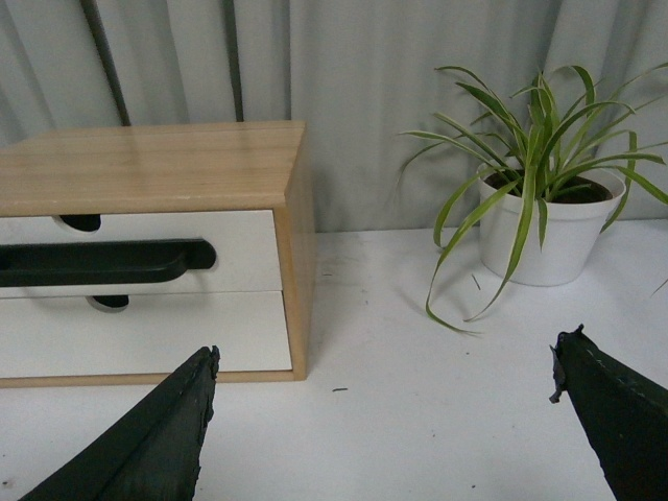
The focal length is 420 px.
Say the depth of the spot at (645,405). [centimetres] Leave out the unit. 7.4
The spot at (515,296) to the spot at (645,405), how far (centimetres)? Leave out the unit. 51.5
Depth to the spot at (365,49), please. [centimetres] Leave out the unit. 55.8
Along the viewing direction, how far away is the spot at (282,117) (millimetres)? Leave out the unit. 607
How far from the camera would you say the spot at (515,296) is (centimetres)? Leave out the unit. 55.3
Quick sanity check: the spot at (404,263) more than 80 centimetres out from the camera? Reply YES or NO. NO.
